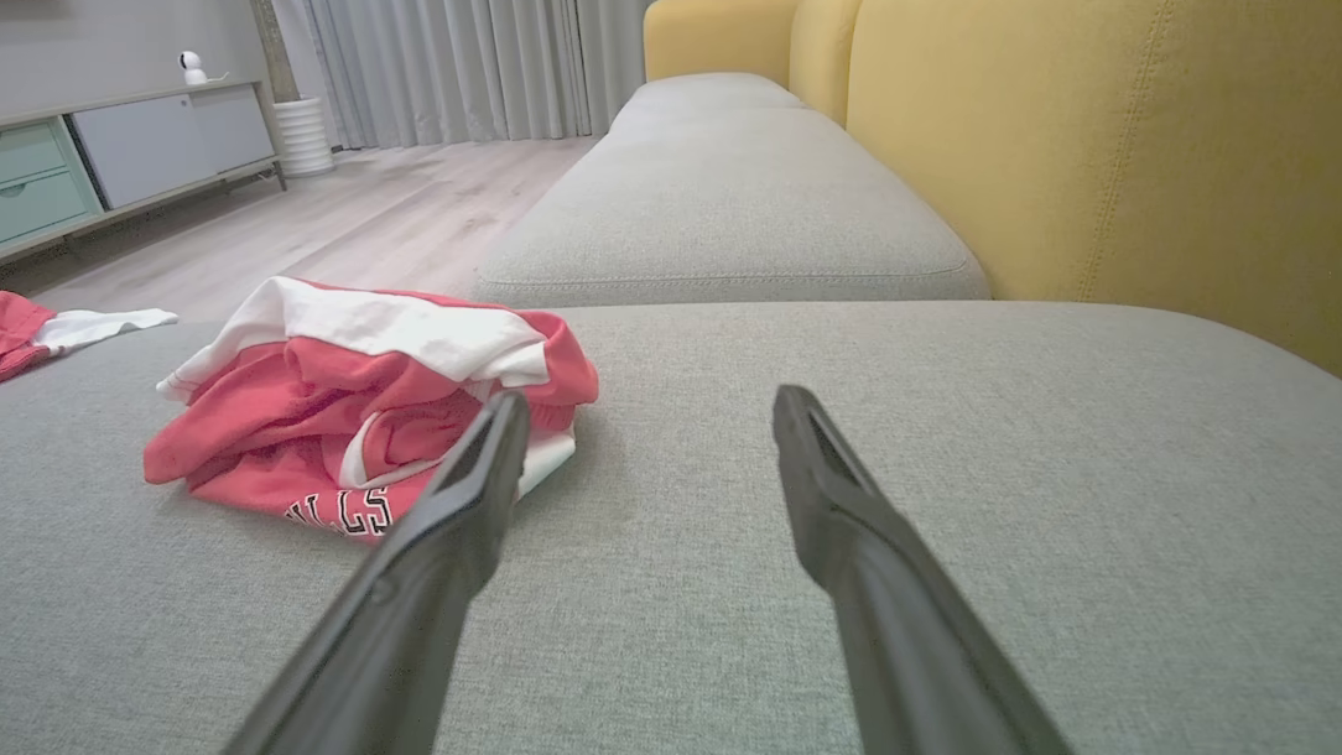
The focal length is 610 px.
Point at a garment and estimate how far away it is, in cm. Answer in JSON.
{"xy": [369, 410], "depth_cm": 25.0}
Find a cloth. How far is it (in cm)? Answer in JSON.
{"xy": [419, 401], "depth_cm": 24.3}
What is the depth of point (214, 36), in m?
2.785
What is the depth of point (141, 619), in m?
0.220
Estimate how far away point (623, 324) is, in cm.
42.0
